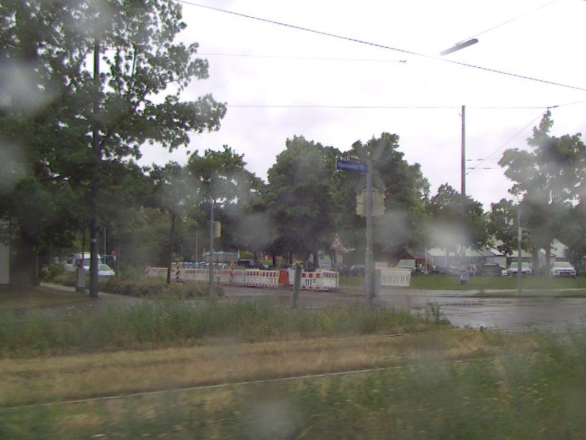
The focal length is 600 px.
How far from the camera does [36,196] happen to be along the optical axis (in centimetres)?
1793

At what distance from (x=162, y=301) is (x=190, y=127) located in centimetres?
1399

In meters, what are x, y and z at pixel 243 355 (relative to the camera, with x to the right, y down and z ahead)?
(-0.70, 1.83, 8.38)

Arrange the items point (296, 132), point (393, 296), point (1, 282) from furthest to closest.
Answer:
point (296, 132), point (1, 282), point (393, 296)

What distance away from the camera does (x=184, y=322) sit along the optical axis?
11.2m

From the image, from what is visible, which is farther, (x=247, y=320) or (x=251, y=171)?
(x=251, y=171)

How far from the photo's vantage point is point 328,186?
139 ft

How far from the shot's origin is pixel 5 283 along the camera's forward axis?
23.2 meters

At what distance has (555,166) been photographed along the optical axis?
35000 millimetres

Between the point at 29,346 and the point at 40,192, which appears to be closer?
the point at 29,346

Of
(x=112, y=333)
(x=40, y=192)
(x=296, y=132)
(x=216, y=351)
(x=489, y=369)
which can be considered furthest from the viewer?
(x=296, y=132)

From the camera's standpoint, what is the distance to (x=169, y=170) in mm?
26956

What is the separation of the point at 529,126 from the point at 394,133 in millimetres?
8141

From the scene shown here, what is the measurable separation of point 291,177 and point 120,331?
34.4m

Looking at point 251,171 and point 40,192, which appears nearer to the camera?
point 40,192

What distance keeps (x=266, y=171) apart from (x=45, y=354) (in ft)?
148

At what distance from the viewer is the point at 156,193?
70.4 ft

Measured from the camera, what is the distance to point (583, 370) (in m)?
5.09

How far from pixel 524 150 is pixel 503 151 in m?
2.67

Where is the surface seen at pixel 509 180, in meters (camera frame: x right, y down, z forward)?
(13.74, -2.39, 38.58)

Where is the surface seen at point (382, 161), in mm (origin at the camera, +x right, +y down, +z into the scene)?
(5510, -3391, 37267)

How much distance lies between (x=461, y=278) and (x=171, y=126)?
18380mm

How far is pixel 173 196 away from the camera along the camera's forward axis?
1098 inches
